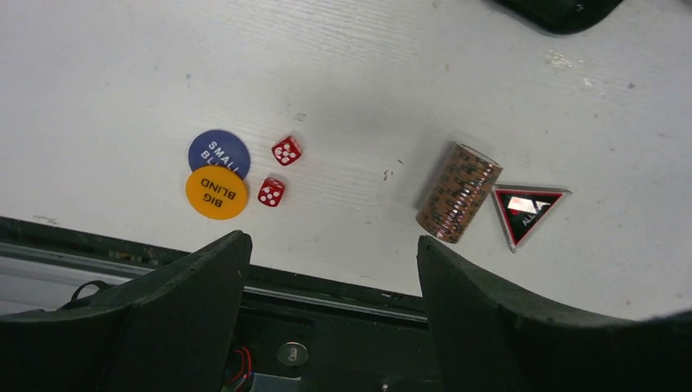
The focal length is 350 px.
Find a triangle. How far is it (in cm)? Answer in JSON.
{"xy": [525, 203], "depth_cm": 29.5}
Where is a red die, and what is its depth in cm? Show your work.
Position in the image: (286, 151)
Endpoints: (276, 158), (298, 144)
Span in the image = √((298 - 276)² + (158 - 144)²) = 26 px
Real span ≈ 2.1 cm
Distance from the camera = focal length × real span / span in the image = 350 × 2.1 / 26 = 28.3 cm
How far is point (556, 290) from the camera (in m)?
0.337
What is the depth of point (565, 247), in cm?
31.9
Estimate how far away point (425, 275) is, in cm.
13.2
